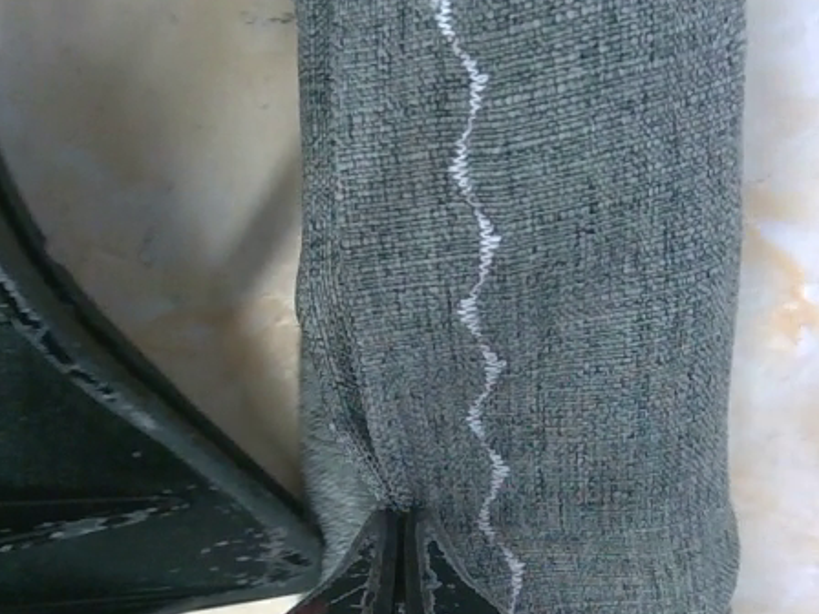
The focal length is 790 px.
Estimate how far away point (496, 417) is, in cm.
14.3
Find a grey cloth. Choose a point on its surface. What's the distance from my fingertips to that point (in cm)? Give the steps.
Where the fingertips would meet: at (403, 525), depth ≈ 14.9 cm
Grey cloth: at (523, 99), depth ≈ 12.9 cm
Forward = object depth - fingertip depth = 12.9 - 14.9 = -2.0 cm
Right of the fingertips ≈ 2.0 cm
Down from the fingertips ≈ -7.2 cm
Straight-line distance = √(forward² + right² + down²) = √((-2.0)² + 2.0² + (-7.2)²) = 7.7 cm
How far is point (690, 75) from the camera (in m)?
0.13
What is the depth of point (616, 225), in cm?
13.6
